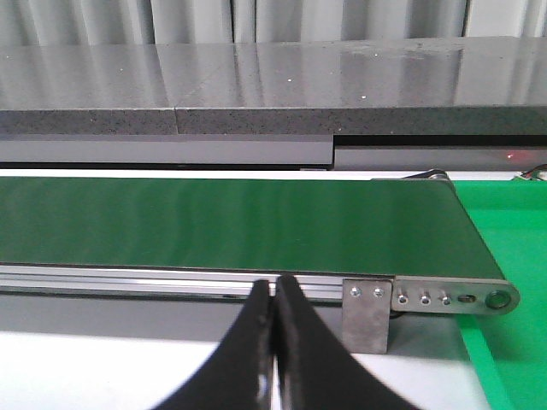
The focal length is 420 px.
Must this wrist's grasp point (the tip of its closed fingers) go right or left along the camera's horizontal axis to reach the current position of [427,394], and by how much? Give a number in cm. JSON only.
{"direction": "right", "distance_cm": 10.3}

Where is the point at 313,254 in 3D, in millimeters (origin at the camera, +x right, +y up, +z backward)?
(32, -44, -315)

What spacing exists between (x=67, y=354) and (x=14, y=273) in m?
0.074

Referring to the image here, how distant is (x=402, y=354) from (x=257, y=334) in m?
0.271

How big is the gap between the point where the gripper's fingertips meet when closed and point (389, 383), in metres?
0.220

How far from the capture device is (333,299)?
0.992ft

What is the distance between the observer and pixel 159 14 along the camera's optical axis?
45.87 inches

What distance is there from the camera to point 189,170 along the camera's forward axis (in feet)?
2.106

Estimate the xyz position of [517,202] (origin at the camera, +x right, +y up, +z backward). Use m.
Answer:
(0.281, -0.009, -0.484)

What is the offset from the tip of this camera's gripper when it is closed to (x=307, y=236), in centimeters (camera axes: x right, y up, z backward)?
(2.6, -0.1, -22.0)

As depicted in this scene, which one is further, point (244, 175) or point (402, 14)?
point (402, 14)

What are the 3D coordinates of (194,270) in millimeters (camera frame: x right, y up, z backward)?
(-56, -55, -307)

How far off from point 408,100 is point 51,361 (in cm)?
50.4

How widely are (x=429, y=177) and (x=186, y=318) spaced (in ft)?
0.889

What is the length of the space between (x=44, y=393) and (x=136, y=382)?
6.3 centimetres

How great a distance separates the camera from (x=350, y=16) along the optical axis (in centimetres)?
112.8

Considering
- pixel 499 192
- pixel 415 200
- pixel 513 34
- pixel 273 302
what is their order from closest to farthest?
pixel 273 302
pixel 415 200
pixel 499 192
pixel 513 34

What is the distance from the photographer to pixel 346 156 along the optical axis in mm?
608

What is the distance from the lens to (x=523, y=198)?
48.2 cm

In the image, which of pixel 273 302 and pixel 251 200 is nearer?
pixel 273 302

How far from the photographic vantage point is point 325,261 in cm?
30.6

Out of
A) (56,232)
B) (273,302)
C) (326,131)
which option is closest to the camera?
(273,302)

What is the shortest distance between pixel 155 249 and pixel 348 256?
5.81 inches

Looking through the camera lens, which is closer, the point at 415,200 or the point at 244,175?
the point at 415,200

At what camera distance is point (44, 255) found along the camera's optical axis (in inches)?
12.85

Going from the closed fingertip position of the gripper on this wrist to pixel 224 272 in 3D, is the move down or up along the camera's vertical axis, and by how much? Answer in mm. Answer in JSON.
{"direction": "down", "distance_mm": 24}

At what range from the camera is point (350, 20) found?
113.2cm
